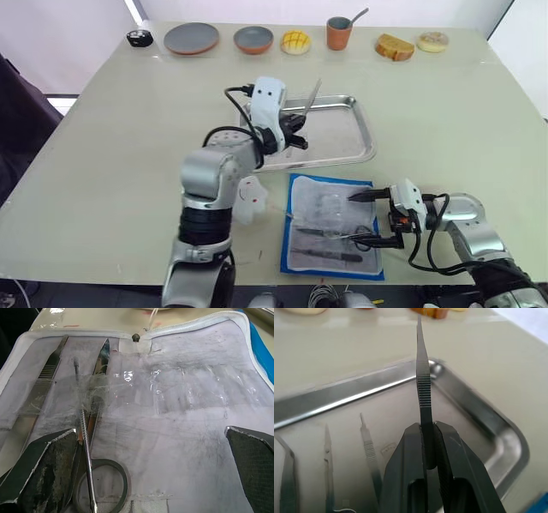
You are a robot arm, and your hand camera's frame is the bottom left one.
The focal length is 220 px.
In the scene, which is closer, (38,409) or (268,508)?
(268,508)

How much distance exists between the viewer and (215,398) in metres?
0.121

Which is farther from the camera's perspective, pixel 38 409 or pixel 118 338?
pixel 118 338

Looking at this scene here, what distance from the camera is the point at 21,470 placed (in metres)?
0.060

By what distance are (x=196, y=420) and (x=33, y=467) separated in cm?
7.7

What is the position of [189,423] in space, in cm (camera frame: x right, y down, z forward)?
(2.5, 0.6, 10.8)

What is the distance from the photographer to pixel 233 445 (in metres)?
0.096

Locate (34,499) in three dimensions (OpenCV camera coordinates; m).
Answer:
(-0.029, 0.025, 0.059)

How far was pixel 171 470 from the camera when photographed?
3.57 inches

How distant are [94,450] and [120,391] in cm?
4.2

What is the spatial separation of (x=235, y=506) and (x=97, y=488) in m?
0.053

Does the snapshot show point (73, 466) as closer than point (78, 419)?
Yes

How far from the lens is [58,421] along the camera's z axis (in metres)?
0.112

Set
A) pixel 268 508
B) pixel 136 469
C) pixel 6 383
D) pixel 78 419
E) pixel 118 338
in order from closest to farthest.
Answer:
pixel 268 508
pixel 136 469
pixel 78 419
pixel 6 383
pixel 118 338

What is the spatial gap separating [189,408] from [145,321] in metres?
0.132

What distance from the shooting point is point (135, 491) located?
0.280 feet

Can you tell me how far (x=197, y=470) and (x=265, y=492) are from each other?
0.025m

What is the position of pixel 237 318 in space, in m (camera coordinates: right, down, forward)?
(0.078, -0.072, 0.175)

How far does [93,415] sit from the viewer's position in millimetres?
114

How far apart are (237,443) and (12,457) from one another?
101 millimetres

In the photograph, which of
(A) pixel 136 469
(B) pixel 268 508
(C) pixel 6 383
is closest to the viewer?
(B) pixel 268 508

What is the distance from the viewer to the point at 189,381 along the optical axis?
5.28 inches

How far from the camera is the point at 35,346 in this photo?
0.173 m
